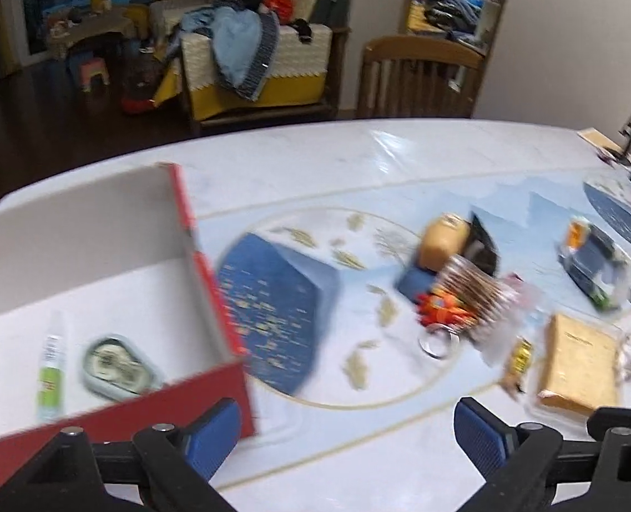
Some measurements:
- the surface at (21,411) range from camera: 26.9 centimetres
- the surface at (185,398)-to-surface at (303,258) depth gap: 21.7 centimetres
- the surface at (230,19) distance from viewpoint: 161.8 centimetres
